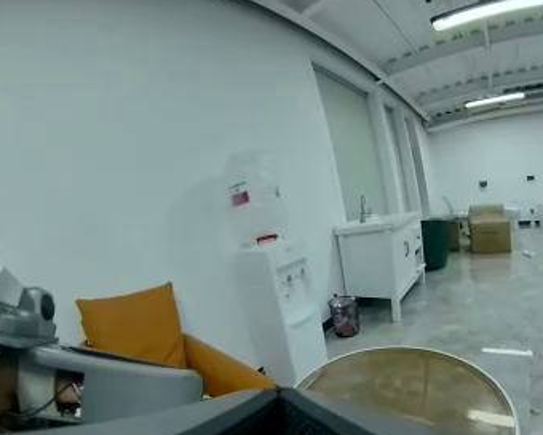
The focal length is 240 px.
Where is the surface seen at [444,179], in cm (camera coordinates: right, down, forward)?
(369.1, -95.5, 460.0)

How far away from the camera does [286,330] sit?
104.4cm

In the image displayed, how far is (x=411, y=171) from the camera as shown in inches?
149.61

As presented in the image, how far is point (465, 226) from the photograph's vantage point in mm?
3548

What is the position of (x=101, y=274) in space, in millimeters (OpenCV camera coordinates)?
(-694, 201, 846)

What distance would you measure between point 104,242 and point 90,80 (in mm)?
760

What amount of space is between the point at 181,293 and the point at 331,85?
273.6 cm

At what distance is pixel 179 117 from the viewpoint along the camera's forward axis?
121.8 centimetres

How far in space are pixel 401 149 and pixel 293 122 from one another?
294.1 cm

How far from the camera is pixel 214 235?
1232 millimetres

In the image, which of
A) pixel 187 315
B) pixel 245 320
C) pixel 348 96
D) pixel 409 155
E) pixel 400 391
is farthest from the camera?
pixel 409 155

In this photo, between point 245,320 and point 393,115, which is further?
point 393,115

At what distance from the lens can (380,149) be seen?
129.76 inches

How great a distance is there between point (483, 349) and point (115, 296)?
192.0 cm

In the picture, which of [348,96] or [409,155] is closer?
[348,96]

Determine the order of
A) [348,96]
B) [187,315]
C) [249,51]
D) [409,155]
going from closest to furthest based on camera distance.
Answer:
[187,315] → [249,51] → [348,96] → [409,155]

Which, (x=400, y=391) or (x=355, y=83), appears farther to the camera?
(x=355, y=83)

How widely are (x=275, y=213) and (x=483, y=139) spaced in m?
5.32

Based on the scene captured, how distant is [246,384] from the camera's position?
55.8cm

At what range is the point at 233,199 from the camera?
1.19 metres

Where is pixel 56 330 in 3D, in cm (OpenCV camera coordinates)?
(-83.5, 38.3, 67.6)

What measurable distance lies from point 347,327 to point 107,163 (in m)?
1.74

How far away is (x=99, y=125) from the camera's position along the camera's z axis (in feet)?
3.11
